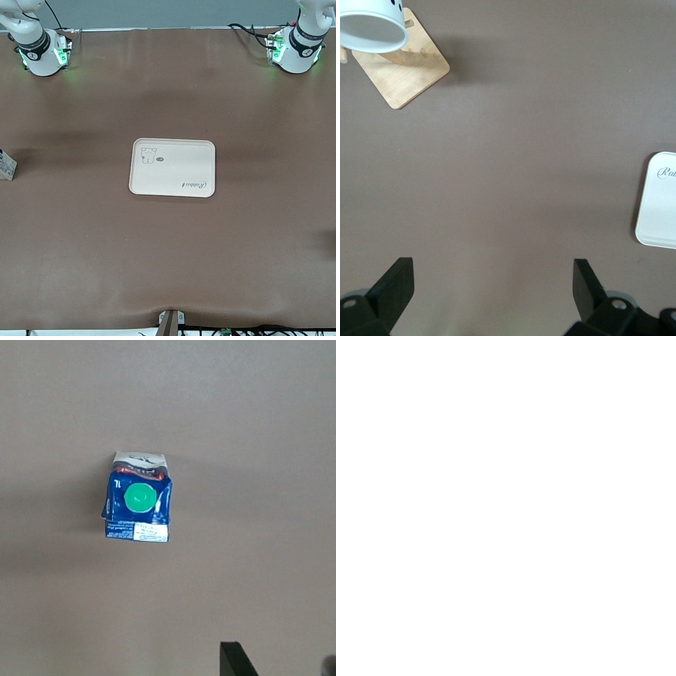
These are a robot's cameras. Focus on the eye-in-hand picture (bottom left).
Prompt: How much approach distance remains between the fingertips and the milk seen at (138, 512), in centimetres?
Response: 26.5 centimetres.

Prompt: Distance and direction, both horizontal and vertical, from the gripper's aim to the milk seen at (138, 512), in centimetres?
Response: Right by 2.2 centimetres and up by 2.4 centimetres.

